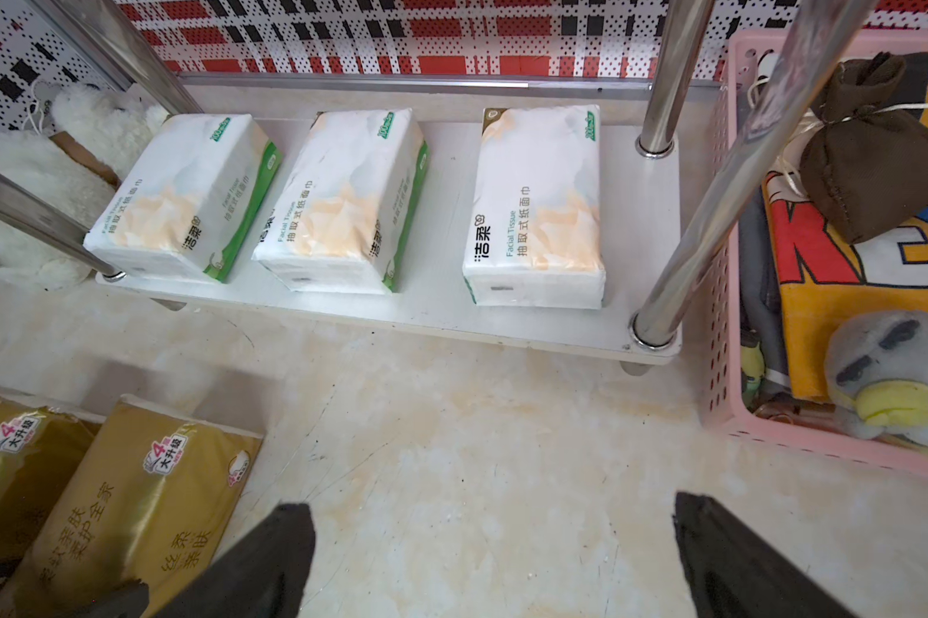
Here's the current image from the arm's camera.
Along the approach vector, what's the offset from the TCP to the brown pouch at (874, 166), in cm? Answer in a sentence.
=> The axial distance from the jaws to the brown pouch at (874, 166) is 20.8 cm.
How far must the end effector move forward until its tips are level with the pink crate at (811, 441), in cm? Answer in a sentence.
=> Projected onto the approach axis, the distance from the fingertips to the pink crate at (811, 441) comes to 10.5 cm.
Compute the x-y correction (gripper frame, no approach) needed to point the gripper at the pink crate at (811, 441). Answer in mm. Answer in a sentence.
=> The gripper should go 177 mm to the right and 73 mm down.
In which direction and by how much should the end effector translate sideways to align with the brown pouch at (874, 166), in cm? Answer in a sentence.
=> In the left-right direction, the brown pouch at (874, 166) is displaced from the claw by 24.7 cm to the right.
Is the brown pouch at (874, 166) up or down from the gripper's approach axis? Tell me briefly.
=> It's up in the gripper's frame.
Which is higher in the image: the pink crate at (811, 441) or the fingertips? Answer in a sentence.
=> In the image, the pink crate at (811, 441) appears higher than the fingertips.
